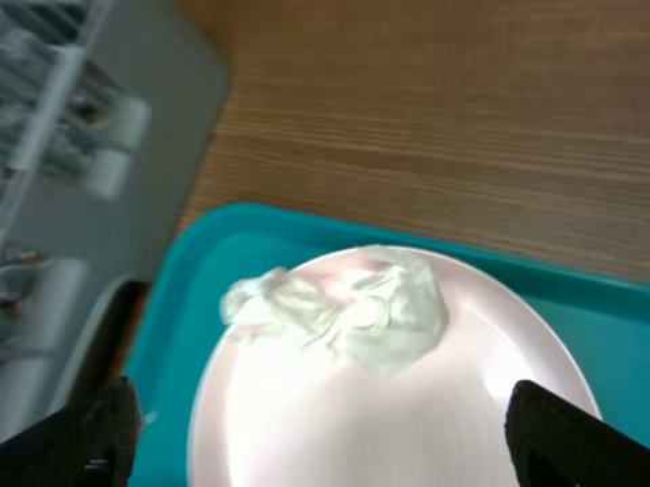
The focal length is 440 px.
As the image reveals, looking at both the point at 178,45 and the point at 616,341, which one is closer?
the point at 616,341

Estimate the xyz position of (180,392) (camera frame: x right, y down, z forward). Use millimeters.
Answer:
(-90, 93, 273)

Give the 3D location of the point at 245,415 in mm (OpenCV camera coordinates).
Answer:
(-44, 96, 243)

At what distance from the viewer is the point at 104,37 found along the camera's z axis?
231 millimetres

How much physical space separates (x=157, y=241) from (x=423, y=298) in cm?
17.8

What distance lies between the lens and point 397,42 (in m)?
0.298

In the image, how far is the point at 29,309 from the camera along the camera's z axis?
0.224 m

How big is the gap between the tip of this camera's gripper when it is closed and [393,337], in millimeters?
137

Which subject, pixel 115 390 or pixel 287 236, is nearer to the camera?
pixel 115 390

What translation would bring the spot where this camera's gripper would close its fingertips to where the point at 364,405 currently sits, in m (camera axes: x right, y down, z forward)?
(0.022, 0.052, 0.140)

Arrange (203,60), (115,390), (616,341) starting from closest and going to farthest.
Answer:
1. (115,390)
2. (616,341)
3. (203,60)

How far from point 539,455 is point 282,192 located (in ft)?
0.767

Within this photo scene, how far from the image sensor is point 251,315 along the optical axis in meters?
0.241

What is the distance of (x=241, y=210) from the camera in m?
0.279

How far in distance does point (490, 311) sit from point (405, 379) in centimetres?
5.7

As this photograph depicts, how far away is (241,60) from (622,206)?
0.272 m

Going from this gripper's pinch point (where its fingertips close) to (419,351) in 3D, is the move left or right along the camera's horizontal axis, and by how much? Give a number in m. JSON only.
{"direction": "right", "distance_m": 0.049}

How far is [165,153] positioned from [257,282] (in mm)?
113

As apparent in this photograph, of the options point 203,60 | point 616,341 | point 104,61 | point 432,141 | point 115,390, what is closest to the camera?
point 115,390

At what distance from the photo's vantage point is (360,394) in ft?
0.777

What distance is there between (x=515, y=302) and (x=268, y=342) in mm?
132

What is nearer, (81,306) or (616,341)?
(616,341)

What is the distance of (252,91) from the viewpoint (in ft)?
1.061

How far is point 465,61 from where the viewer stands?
0.280m

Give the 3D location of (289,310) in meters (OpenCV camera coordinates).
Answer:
(-0.020, 0.036, 0.239)

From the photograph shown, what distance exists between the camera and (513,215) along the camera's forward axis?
246 millimetres

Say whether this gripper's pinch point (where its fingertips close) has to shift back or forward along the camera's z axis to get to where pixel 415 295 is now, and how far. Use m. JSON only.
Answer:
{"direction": "forward", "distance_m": 0.124}
